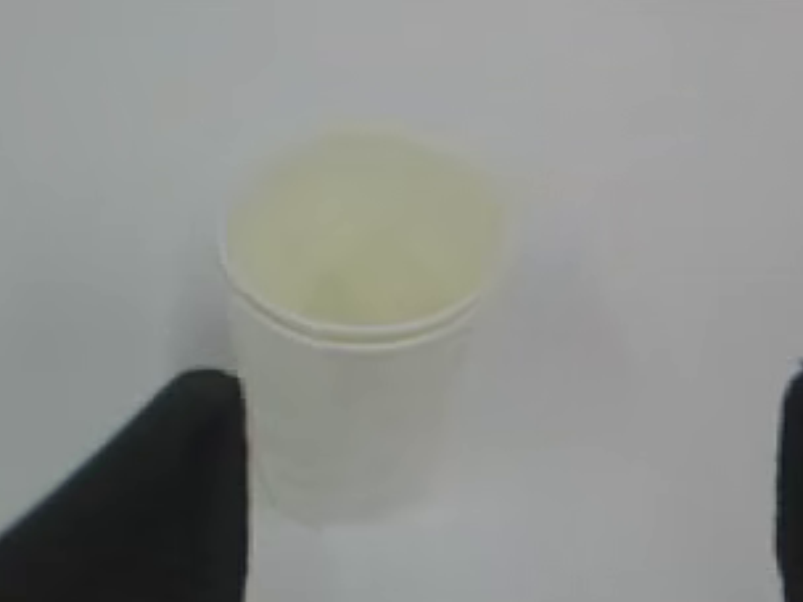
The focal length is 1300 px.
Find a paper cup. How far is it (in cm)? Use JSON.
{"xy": [365, 238], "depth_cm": 34.4}
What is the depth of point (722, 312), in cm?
42.1
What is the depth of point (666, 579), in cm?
34.2
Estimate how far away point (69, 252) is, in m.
0.405
